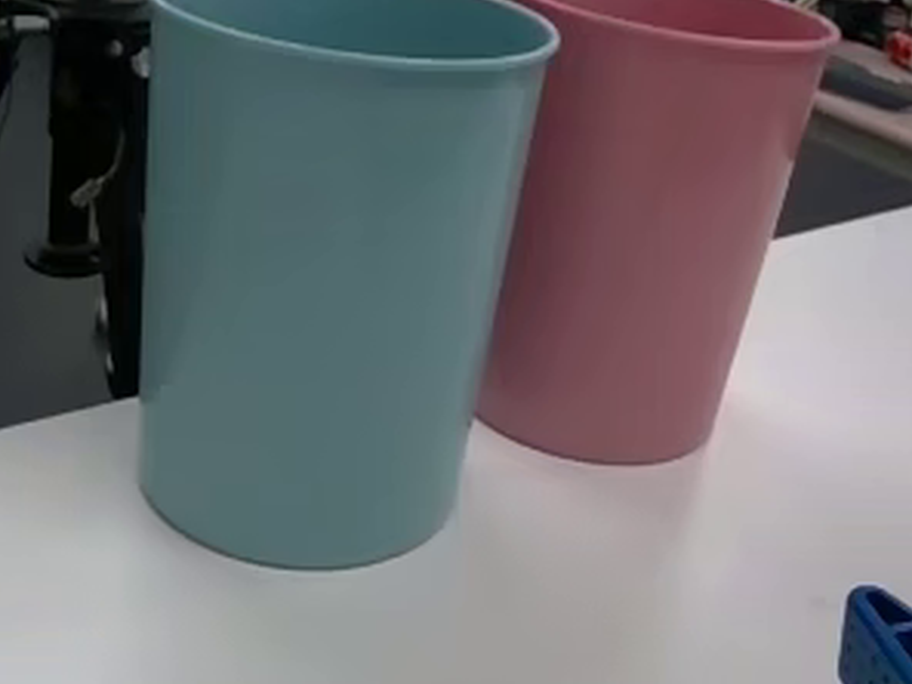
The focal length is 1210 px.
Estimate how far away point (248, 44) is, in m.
0.414
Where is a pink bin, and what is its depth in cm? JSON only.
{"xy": [648, 201], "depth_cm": 55.2}
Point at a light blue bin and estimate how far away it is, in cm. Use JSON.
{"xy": [328, 248], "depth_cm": 44.0}
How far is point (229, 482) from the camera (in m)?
0.493
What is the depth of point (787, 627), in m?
0.518
